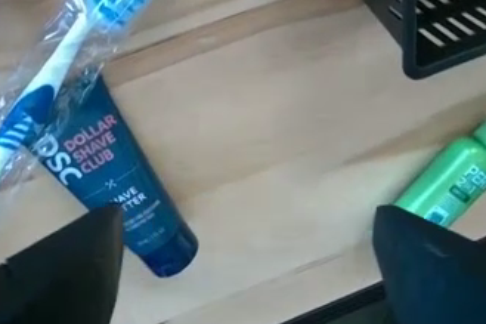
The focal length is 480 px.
Q1. how far do the fingers have to go forward to get to the dark blue tube at (114,190)
[centimetres] Answer in a sentence.
A1. Depth-wise, along the approach, the dark blue tube at (114,190) lies in front of the fingers by 10.2 cm.

Q2. what sideways move puts the gripper in line with the wrapped toothbrush at (55,76)? [centimetres] Answer in a sentence.
A2. Lining my fingers up with the wrapped toothbrush at (55,76) takes a sideways move of 6.9 cm to the left.

Q3. On which side, left or right, of the fingers is the dark blue tube at (114,190)? Answer in a sentence.
A3. Compared with the jaws, the dark blue tube at (114,190) is off to the left.

